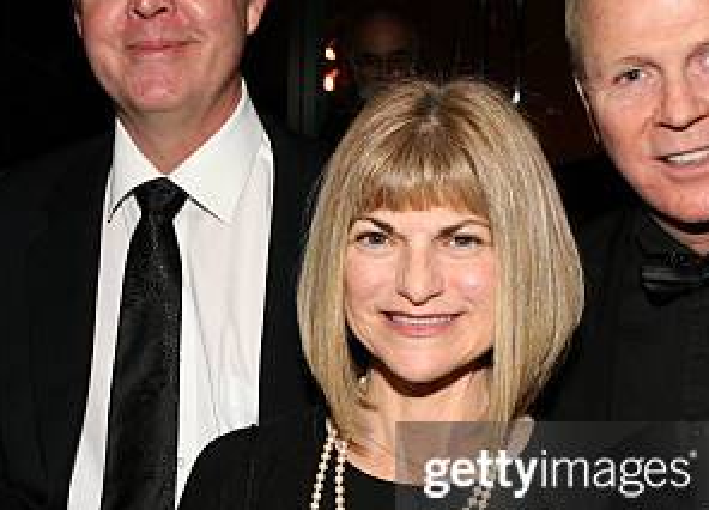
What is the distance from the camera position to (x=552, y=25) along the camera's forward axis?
1182 centimetres

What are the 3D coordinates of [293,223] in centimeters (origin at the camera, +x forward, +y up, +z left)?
(251, 6, 11)

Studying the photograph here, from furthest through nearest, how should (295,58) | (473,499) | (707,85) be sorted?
(295,58)
(707,85)
(473,499)

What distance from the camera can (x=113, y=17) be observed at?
2.56 metres

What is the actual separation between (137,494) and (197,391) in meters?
0.22

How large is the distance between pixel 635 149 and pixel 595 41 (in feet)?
0.66

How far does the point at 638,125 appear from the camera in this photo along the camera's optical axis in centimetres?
228

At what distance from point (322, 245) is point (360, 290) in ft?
0.31

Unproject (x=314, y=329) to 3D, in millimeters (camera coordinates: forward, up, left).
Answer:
(2013, -112, 60)

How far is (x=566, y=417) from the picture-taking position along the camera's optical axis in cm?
221

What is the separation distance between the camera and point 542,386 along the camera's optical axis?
6.55ft

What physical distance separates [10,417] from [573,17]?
127 cm

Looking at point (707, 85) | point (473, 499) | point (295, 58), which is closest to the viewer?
point (473, 499)

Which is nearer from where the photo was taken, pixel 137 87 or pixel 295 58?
pixel 137 87

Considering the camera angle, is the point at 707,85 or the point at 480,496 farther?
the point at 707,85

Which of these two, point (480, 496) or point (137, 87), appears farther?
point (137, 87)

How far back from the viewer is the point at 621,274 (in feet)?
8.05

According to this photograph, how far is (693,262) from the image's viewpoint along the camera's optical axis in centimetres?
232

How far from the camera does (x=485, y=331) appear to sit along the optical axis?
1.91 meters

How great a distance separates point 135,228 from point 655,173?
3.14 feet

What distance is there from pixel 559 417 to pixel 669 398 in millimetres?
247

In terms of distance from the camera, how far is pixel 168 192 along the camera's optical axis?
252 cm

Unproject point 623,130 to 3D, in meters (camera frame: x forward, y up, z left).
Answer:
(2.29, 0.21, -0.45)
